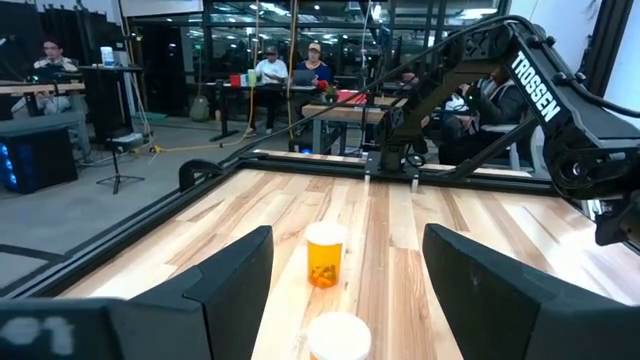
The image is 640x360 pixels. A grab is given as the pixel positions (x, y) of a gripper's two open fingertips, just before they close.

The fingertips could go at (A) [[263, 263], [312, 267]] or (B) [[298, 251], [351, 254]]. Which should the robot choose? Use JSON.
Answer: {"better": "B", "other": "finger_hits_object"}

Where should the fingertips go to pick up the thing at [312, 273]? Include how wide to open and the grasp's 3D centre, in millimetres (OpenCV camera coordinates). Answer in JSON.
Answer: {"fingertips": [[297, 252], [351, 255]], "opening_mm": 63, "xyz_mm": [2, 84, 386]}

